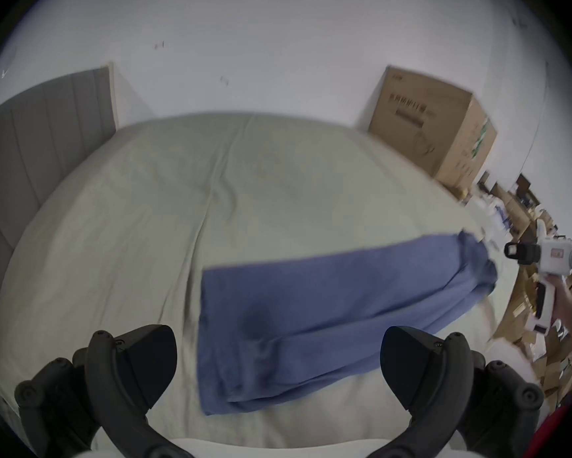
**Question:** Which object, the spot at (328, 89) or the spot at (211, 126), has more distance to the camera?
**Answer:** the spot at (328, 89)

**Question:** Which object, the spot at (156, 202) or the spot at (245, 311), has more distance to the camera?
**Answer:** the spot at (156, 202)

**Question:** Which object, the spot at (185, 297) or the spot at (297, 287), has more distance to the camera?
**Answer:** the spot at (297, 287)

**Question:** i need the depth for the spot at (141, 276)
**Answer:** about 17.8 centimetres

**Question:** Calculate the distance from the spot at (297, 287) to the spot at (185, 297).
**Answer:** about 13.0 centimetres

